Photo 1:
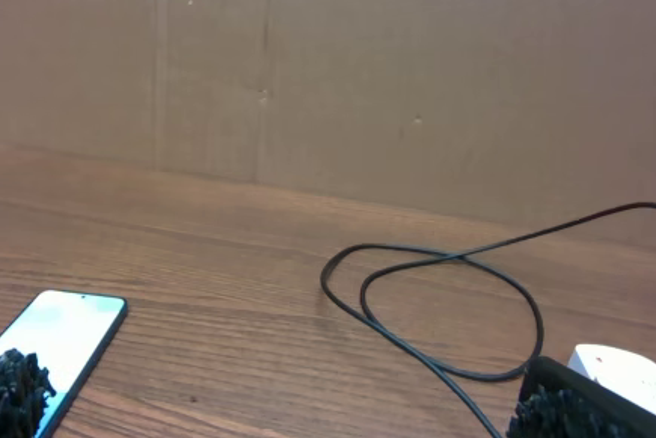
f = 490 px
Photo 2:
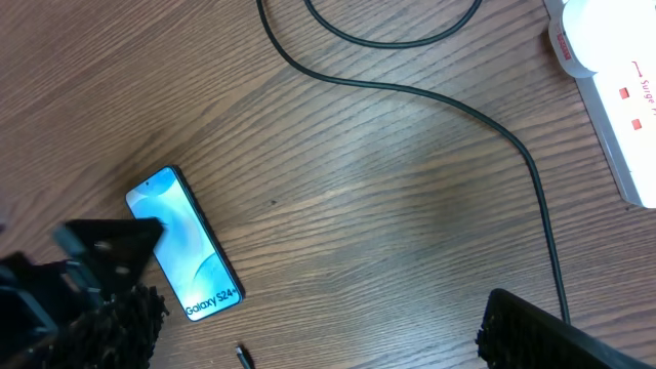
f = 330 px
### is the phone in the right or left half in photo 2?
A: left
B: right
A

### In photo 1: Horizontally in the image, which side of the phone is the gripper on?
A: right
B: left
A

